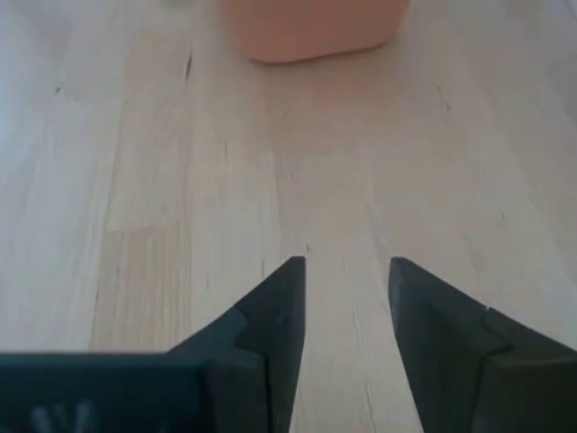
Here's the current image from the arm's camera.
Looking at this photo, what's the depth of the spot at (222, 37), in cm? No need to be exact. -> Close to 29 cm.
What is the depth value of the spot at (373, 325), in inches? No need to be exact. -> It's about 7 in away.
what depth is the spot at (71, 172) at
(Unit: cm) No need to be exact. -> Around 24 cm.
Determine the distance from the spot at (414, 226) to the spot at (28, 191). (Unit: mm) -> Just about 216 mm.
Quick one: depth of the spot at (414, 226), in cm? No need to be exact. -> 20 cm from the camera.
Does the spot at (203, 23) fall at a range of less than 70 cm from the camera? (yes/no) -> yes
